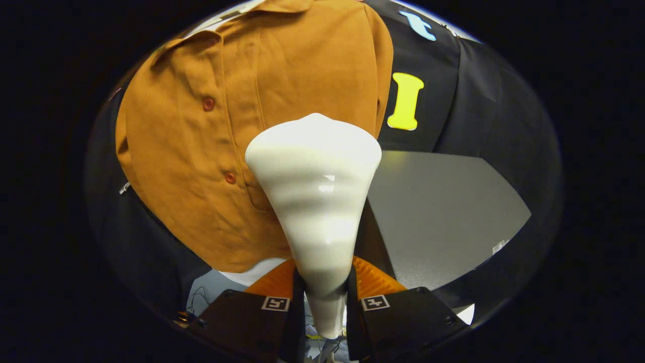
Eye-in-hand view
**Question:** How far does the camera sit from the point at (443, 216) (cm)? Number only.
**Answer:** 19.5

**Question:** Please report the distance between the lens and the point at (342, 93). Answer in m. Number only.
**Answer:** 0.137

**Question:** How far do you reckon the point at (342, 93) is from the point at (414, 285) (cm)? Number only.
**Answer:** 23.6

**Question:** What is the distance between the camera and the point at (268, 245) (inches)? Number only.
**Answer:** 9.6

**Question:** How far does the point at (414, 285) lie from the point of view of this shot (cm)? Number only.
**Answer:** 12.5

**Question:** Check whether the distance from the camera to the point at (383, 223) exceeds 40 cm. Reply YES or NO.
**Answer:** NO

